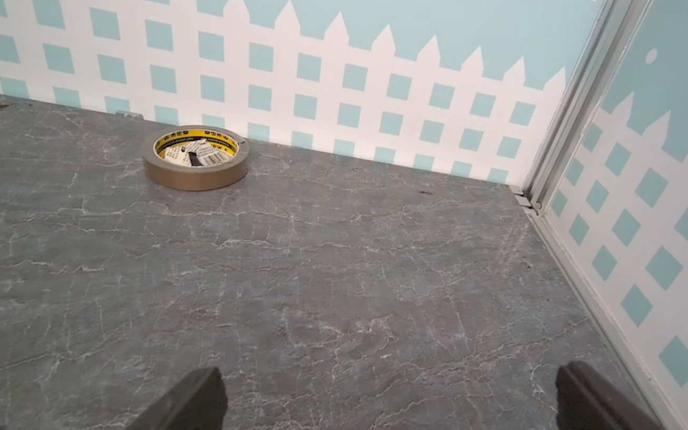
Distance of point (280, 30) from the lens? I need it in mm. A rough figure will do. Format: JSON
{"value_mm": 452}
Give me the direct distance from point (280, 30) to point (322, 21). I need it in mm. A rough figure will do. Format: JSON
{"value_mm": 53}
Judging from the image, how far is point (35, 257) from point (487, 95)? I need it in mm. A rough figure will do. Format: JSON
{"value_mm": 498}
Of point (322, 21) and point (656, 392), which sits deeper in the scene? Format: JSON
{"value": "point (322, 21)"}
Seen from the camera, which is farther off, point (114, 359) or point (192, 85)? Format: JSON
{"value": "point (192, 85)"}
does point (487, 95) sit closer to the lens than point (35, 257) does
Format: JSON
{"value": false}
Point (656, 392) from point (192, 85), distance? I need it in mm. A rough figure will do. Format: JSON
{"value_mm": 592}
